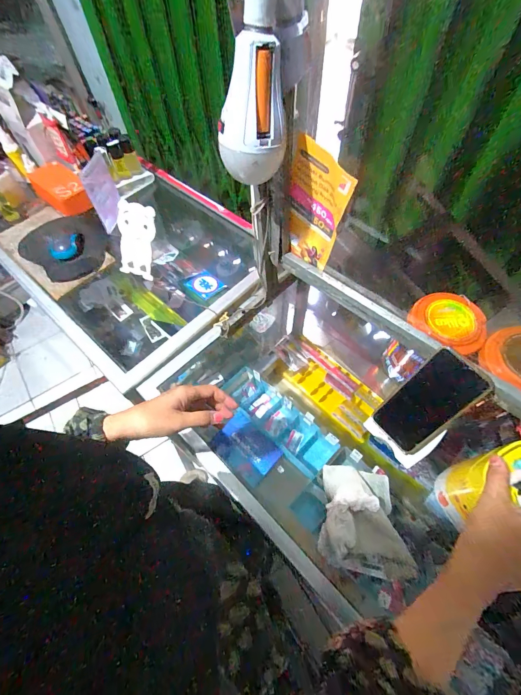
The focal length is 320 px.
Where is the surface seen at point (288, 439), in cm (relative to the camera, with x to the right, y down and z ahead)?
(5.9, 19.5, 67.8)

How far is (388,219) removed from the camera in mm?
955

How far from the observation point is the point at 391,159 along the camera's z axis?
2.887 feet

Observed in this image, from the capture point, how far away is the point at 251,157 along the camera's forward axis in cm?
35.1

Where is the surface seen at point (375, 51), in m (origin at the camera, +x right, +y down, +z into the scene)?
(0.261, -0.674, 0.725)

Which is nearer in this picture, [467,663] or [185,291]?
[467,663]

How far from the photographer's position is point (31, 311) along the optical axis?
173.5 centimetres

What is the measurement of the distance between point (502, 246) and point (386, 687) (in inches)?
38.95

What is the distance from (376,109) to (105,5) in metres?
1.026

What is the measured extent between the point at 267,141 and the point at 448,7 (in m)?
0.655

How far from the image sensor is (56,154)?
2.828 ft

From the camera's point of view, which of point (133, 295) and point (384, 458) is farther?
point (133, 295)

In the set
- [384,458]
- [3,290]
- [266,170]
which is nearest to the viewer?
[266,170]

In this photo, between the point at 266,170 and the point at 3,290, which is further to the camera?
the point at 3,290

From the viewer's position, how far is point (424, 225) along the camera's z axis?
930 mm

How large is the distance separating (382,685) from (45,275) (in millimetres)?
918

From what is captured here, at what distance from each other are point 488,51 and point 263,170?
720 mm

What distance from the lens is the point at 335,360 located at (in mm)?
996

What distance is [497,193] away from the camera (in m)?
0.827

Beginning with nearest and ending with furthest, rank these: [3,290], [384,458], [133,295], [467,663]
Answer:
[467,663] → [384,458] → [133,295] → [3,290]

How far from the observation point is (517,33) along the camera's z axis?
2.115ft

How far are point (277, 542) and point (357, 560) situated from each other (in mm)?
192

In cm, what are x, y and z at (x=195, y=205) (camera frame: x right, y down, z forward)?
(-18.8, -40.9, 91.6)
